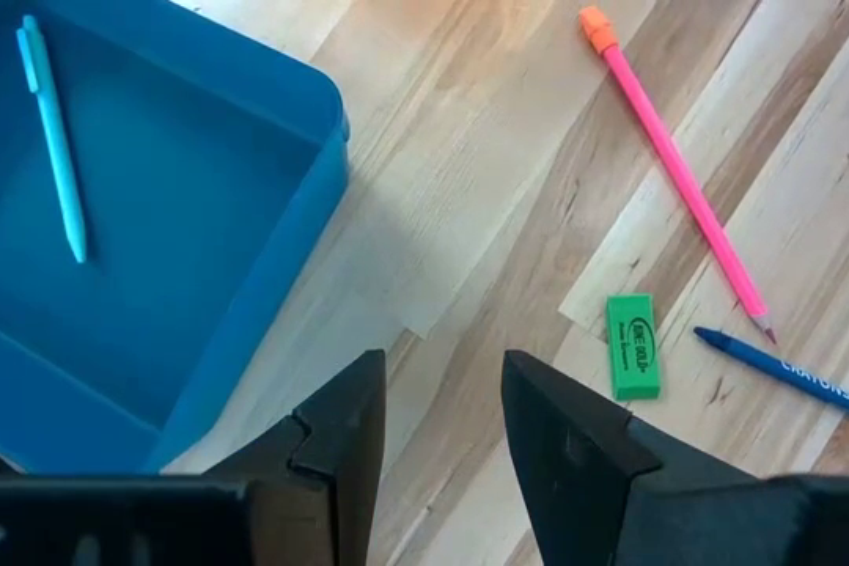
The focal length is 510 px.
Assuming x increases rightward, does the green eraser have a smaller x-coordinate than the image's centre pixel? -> no
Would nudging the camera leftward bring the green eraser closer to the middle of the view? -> no
